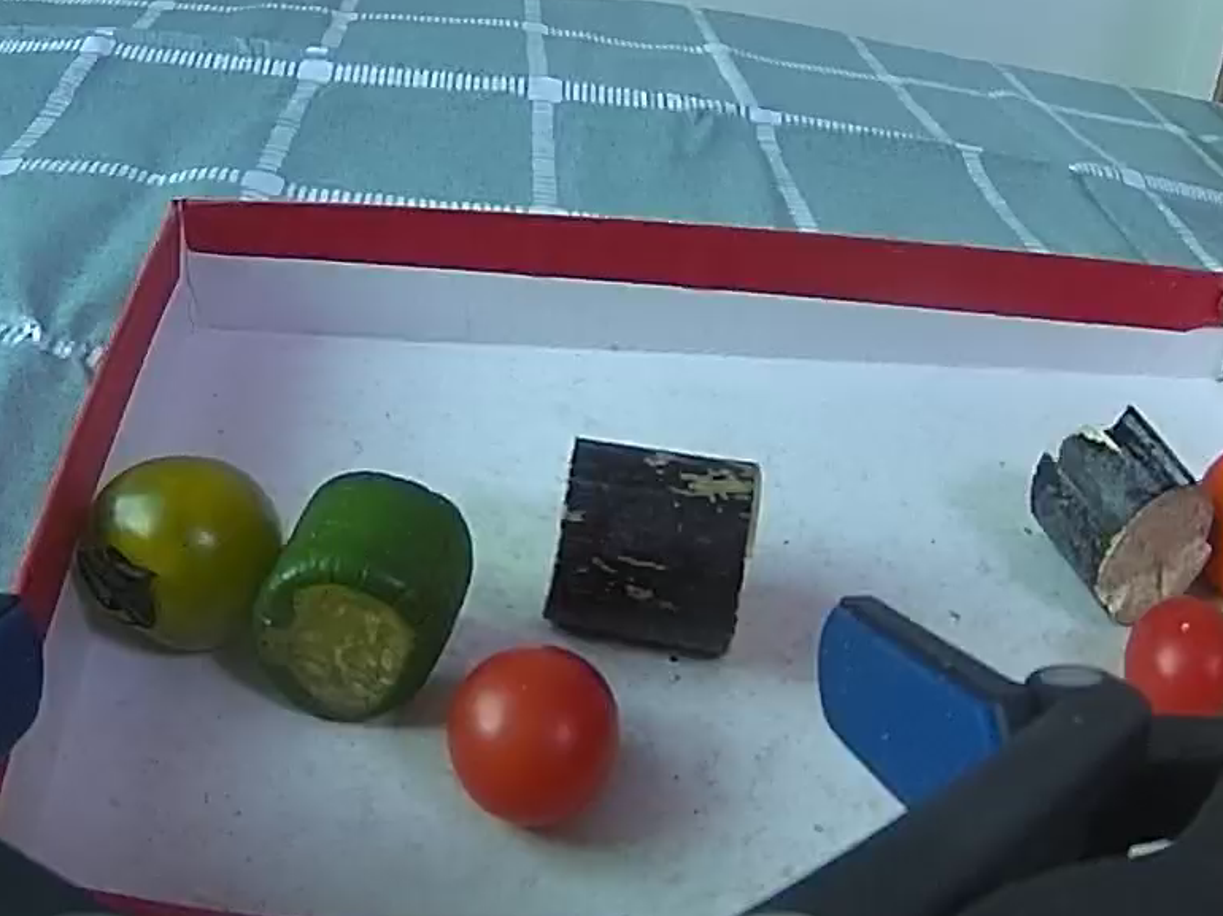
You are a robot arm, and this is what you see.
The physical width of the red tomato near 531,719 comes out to 1 inch.
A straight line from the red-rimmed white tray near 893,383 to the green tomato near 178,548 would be 8 inches long.
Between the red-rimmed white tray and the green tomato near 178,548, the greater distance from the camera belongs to the red-rimmed white tray.
